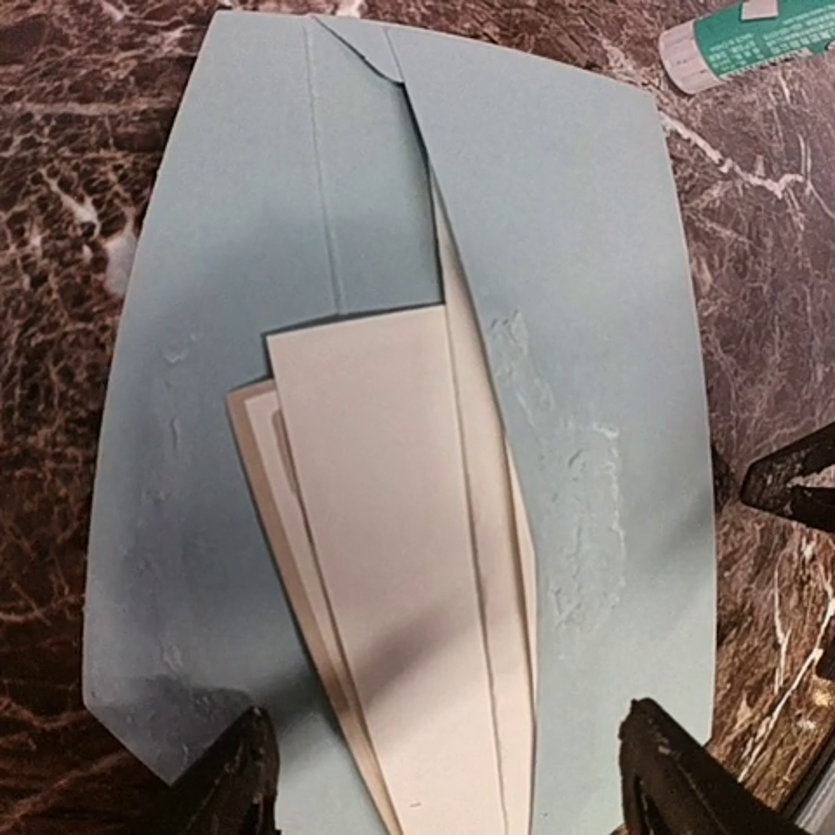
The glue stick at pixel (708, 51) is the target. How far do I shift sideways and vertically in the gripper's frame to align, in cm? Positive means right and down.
+8.0, -13.1
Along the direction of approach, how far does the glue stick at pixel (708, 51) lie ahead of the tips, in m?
0.117
